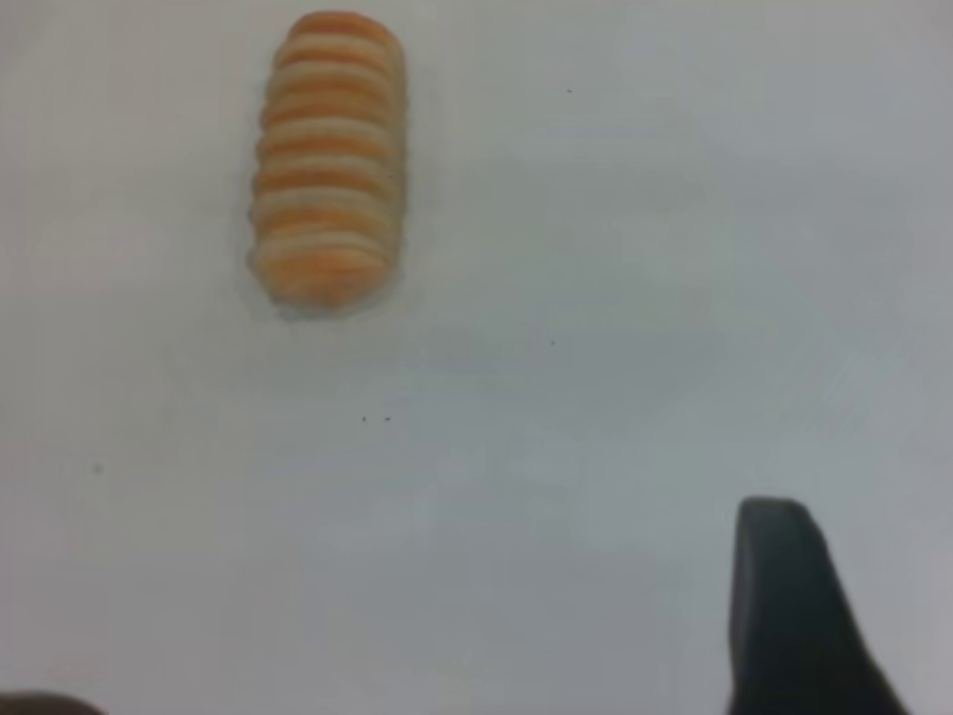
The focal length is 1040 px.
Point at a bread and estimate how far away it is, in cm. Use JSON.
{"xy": [328, 159], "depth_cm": 44.0}
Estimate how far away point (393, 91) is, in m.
0.472
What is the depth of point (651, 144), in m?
0.504
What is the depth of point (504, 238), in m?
0.478
